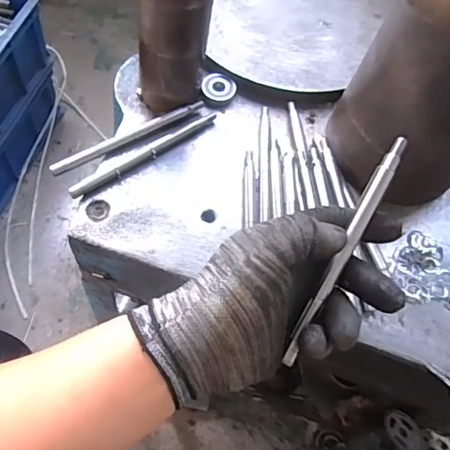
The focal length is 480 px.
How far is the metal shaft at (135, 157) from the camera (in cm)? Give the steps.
Opposite edges: (69, 195), (216, 115)
Physical span ≈ 16.3 cm
Span in the image = √((216 - 69)² + (195 - 115)²) = 167 px
Distance = focal length · physical span / span in the image = 480 · 16.3 / 167 = 46.9 cm
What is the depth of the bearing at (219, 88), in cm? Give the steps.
Opposite edges: (201, 89), (237, 89)
Physical span ≈ 3.7 cm
Span in the image = 237 - 201 = 36 px
Distance = focal length · physical span / span in the image = 480 · 3.7 / 36 = 49.3 cm
